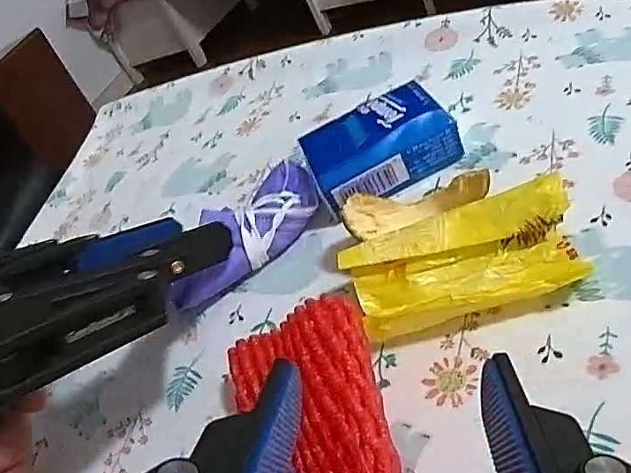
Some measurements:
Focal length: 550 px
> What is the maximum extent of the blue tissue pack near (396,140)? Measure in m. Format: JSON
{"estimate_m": 0.071}
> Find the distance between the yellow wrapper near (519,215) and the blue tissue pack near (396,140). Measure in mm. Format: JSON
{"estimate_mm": 79}
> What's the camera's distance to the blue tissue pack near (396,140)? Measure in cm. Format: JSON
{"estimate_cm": 25.7}
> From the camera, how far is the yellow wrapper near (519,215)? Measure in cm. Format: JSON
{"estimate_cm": 20.5}
